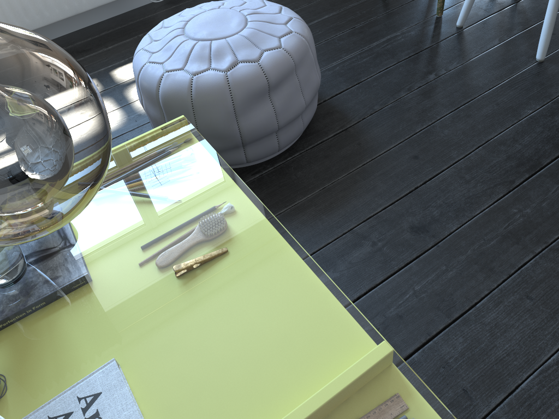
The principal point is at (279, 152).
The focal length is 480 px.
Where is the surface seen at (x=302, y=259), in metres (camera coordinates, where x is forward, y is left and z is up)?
(10.27, -0.48, -2.29)

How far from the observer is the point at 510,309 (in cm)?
110

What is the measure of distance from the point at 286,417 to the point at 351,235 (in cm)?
422

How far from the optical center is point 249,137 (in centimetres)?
143

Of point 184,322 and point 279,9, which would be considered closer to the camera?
point 279,9

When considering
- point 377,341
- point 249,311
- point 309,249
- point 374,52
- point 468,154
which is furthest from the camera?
point 249,311

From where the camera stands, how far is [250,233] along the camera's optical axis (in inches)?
414

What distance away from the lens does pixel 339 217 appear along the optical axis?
1.36 m

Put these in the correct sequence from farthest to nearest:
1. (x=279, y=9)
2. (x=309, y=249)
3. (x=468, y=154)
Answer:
1. (x=279, y=9)
2. (x=468, y=154)
3. (x=309, y=249)

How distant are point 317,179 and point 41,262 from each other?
10.4m

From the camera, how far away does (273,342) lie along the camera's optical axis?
10075mm

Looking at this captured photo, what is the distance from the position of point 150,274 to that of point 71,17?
8.93 m

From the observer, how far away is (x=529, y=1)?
83.9 inches

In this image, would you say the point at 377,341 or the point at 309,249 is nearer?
the point at 309,249

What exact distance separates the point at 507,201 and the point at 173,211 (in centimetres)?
986

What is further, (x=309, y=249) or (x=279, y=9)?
(x=279, y=9)

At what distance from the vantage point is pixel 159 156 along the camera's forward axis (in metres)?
10.6

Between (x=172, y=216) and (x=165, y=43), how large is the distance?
955cm

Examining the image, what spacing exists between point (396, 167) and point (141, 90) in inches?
32.1

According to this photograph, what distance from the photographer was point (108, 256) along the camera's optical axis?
10509 millimetres

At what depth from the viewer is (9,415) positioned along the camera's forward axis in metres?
9.35

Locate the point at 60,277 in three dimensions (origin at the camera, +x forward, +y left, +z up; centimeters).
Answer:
(1028, 468, -269)

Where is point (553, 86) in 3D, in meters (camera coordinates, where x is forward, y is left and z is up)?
(1.67, -0.95, 0.23)
